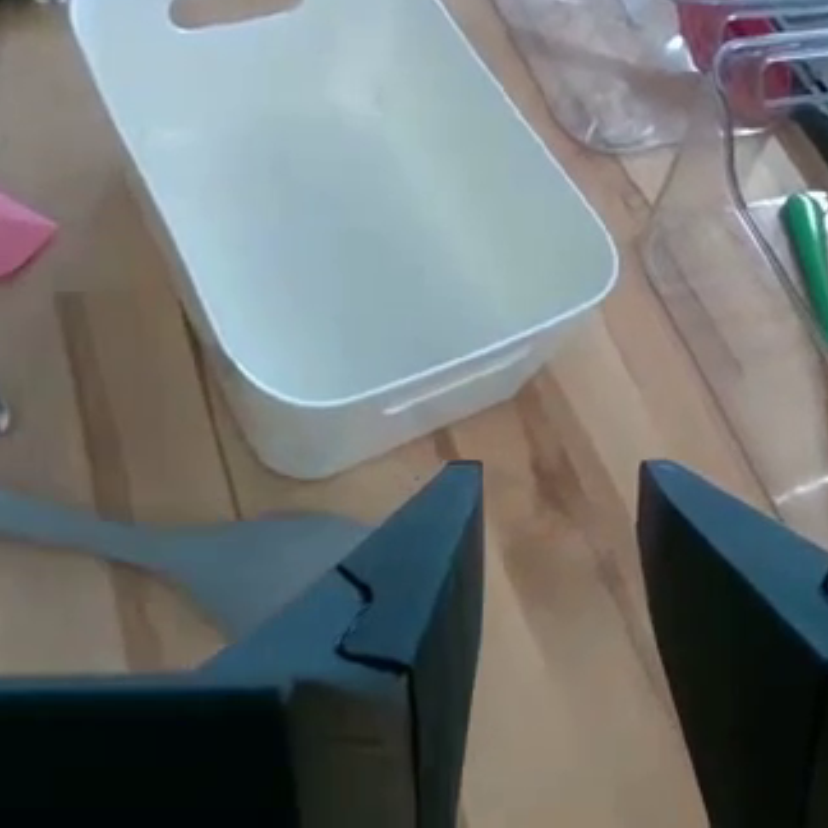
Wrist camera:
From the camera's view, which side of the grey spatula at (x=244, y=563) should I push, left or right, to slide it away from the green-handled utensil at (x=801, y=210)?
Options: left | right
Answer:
right
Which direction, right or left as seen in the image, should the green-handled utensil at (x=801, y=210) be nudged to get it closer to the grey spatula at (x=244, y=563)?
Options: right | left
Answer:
left
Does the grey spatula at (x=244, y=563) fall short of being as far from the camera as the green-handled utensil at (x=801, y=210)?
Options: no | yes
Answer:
yes
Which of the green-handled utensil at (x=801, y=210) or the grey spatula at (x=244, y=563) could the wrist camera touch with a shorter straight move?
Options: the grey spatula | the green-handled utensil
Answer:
the grey spatula
